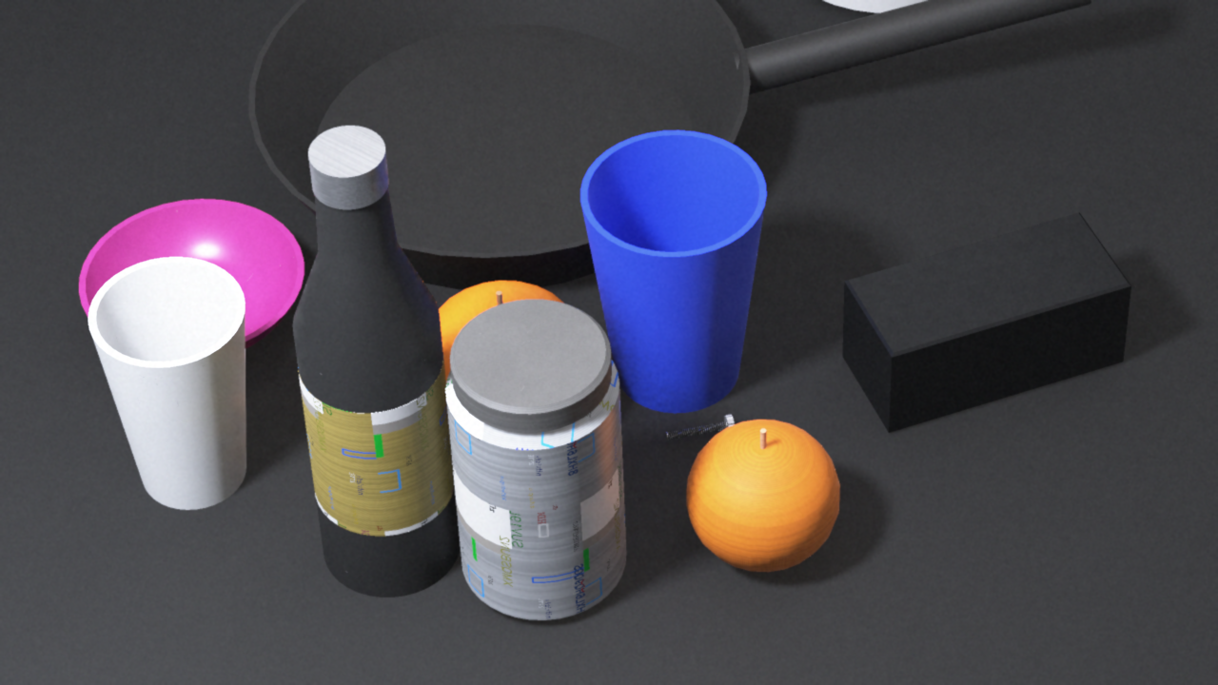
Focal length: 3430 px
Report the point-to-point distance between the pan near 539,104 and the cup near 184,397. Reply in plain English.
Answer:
The distance separating the pan near 539,104 and the cup near 184,397 is roughly 31 centimetres.
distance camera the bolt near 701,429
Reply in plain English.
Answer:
In camera coordinates, the bolt near 701,429 has a depth of 153 centimetres.
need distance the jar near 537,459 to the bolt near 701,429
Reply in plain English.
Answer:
Going straight from the jar near 537,459 to the bolt near 701,429 covers 16 centimetres.
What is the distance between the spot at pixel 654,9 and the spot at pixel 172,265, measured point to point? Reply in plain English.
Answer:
The Euclidean distance from the spot at pixel 654,9 to the spot at pixel 172,265 measures 33 centimetres.
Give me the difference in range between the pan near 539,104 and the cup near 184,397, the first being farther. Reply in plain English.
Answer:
Along the viewing axis, the pan near 539,104 lies beyond the cup near 184,397 by 24 centimetres.
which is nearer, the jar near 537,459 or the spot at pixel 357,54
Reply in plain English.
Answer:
The nearer to the camera, of the jar near 537,459 and the spot at pixel 357,54, is the jar near 537,459.
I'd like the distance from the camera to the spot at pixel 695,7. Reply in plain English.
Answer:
The spot at pixel 695,7 is at a depth of 168 centimetres.
